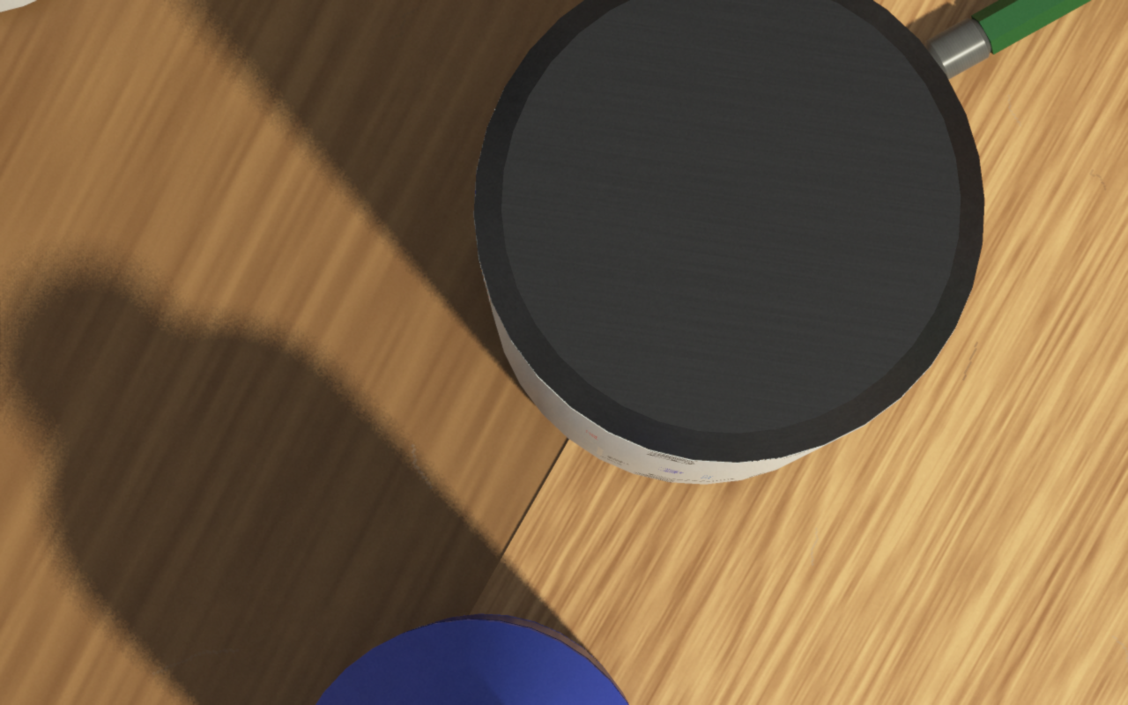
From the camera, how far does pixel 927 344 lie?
44.2 centimetres

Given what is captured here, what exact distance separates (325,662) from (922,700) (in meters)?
0.11

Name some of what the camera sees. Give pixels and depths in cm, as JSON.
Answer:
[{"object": "can", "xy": [725, 227], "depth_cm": 44.1}]

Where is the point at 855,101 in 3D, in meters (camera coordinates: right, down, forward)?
(0.042, -0.036, 0.442)

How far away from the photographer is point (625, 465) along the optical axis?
525 millimetres

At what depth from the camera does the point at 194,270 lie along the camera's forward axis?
55.2 centimetres

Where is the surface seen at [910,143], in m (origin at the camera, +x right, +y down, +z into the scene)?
(0.050, -0.030, 0.442)

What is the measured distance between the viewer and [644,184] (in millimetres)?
441

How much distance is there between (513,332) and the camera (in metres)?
0.44

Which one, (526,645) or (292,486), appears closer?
(526,645)

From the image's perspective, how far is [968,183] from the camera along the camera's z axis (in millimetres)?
443

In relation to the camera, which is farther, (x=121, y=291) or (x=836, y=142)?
(x=121, y=291)

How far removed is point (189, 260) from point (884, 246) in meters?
0.16

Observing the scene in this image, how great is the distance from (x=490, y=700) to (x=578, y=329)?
5.6cm

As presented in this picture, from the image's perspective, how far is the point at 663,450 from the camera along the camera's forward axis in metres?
0.44

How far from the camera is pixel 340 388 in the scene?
1.805ft
